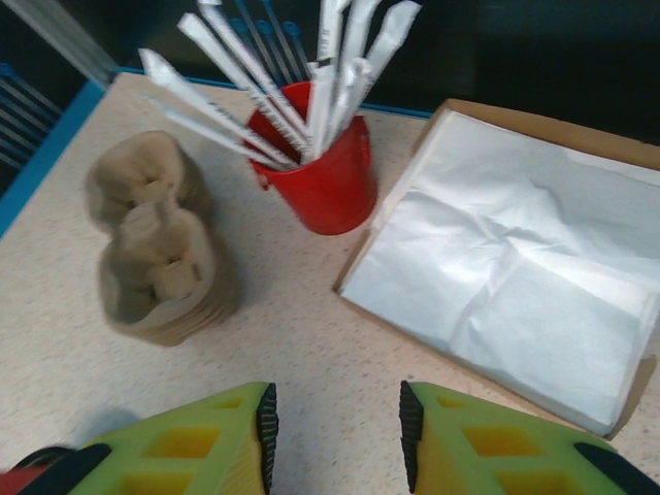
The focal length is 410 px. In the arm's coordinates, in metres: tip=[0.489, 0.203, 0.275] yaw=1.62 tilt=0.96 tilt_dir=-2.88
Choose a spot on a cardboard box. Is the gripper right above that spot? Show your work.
Cardboard box: at (585, 139)
Going straight down, the gripper lands at: (431, 438)
Gap right in the picture ≈ 0.149 m
Gap up in the picture ≈ 0.211 m
Picture right, in the arm's axes = (cos(yaw), sin(yaw)) = (cos(1.62), sin(1.62)) = (-0.049, 0.999)
Picture up, in the arm's axes = (-sin(yaw), cos(yaw)) = (-0.999, -0.049)
Move = gap right × picture right + gap up × picture up = 0.149 × (-0.049, 0.999) + 0.211 × (-0.999, -0.049) = (-0.218, 0.139) m
Goal = tip + move = (0.489, 0.203) + (-0.218, 0.139) = (0.271, 0.342) m
Distance to move = √((-0.218)² + 0.139²) = 0.259 m
Lined up (within 0.02 m)? 0.259 ≥ 0.02, so no
